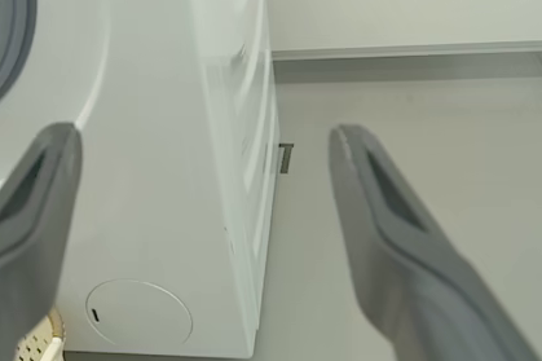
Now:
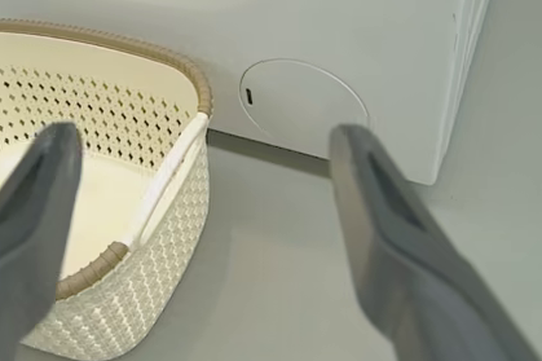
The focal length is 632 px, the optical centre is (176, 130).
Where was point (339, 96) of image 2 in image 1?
[166, 301]
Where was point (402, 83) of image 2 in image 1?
[209, 285]
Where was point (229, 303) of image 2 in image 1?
out of view
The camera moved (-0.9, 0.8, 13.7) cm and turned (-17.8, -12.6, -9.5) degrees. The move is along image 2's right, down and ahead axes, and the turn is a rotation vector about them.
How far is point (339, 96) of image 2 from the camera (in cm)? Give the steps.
Same point in image 1: (166, 301)
Lens distortion: small
Without the rotation = (166, 301) rotated by (17.8, 12.6, 9.5) degrees = (294, 110)
Disparity in x = 294 - 339 = -45 px
Pixels from centre = 294 - 176 = 118 px
Depth = (focal length * move right - pixels from centre * move ahead) / disparity = (632 * (-0.9) - 118 * 13.7) / (-45) = (-568.8 - 1616.6) / (-45) = -2185.4 / (-45) = 48.6 cm
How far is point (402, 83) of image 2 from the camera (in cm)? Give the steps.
Same point in image 1: (209, 285)
Lens distortion: small
Without the rotation = (209, 285) rotated by (17.8, 12.6, 9.5) degrees = (340, 102)
Disparity in x = 340 - 402 = -62 px
Pixels from centre = 340 - 176 = 164 px
Depth = (focal length * move right - pixels from centre * move ahead) / disparity = (632 * (-0.9) - 164 * 13.7) / (-62) = (-568.8 - 2246.8) / (-62) = -2815.6 / (-62) = 45.4 cm
